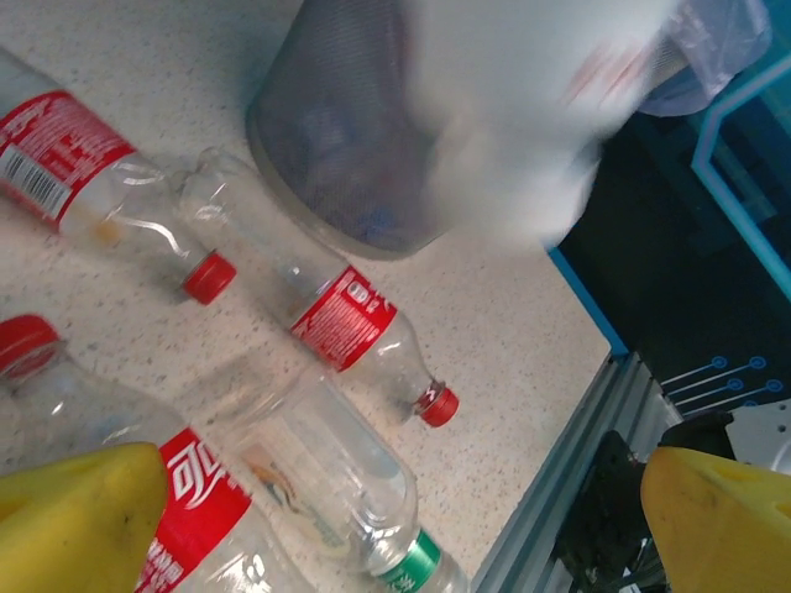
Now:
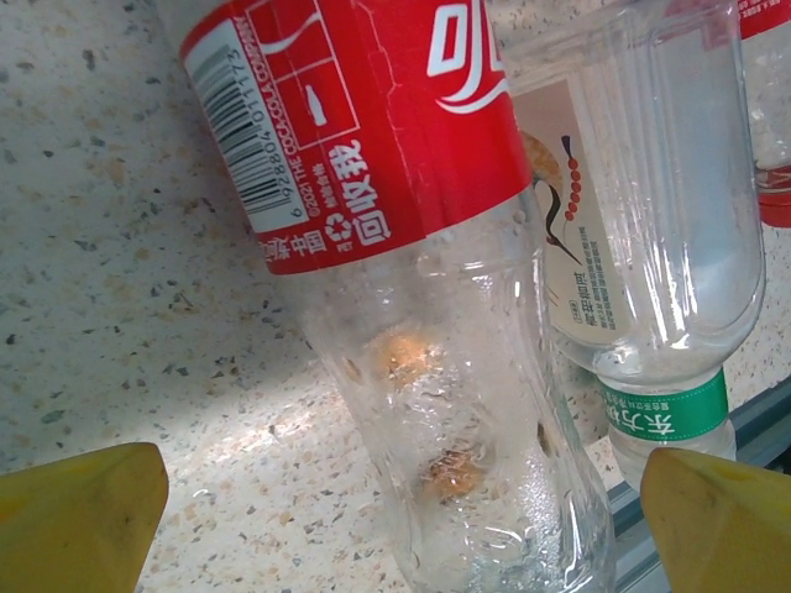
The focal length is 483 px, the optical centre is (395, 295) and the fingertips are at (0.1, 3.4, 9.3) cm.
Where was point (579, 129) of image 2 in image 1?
[274, 459]
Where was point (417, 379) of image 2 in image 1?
out of view
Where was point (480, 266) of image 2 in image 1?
[227, 565]
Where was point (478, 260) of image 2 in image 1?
[226, 563]
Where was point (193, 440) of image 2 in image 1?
out of view
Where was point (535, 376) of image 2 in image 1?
out of view
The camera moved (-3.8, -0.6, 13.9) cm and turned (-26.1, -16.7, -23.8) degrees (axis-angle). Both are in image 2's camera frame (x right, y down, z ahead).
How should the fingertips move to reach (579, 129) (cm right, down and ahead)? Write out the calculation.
Match in image 1: (274, 459)
Lens distortion: small
With the camera's turn undone = (274, 459) rotated by (26.1, 16.7, 23.8) degrees = (410, 206)
Disparity in x = 410 - 579 = -169 px
Pixels from centre = 410 - 395 = 15 px
Depth = (focal length * move right - pixels from centre * move ahead) / disparity = (483 * (-3.8) - 15 * 13.9) / (-169) = (-1835.4 - 208.5) / (-169) = -2043.9 / (-169) = 12.1 cm
Right of the camera = (x - centre x) * depth / focal length = (579 - 395) * 12.1 / 483 = 4.6 cm
Down from the camera = (y - centre y) * depth / focal length = (129 - 295) * 12.1 / 483 = -4.2 cm
From the fingertips = (right, down, depth) - fingertips = (4.6, -4.2, 12.1) - (0.1, 3.4, 9.3) = (4.5, -7.6, 2.8) cm
Between the fingers? no
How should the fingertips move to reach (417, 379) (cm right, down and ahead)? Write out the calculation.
Match in image 1: out of view, so can't triangulate
Depth ~ 9.5 cm
Right of the camera = (x - centre x) * depth / focal length = (417 - 395) * 9.5 / 483 = 0.4 cm
Down from the camera = (y - centre y) * depth / focal length = (379 - 295) * 9.5 / 483 = 1.7 cm
From the fingertips = (right, down, depth) - fingertips = (0.4, 1.7, 9.5) - (0.1, 3.4, 9.3) = (0.3, -1.7, 0.2) cm
Between the fingers? maybe
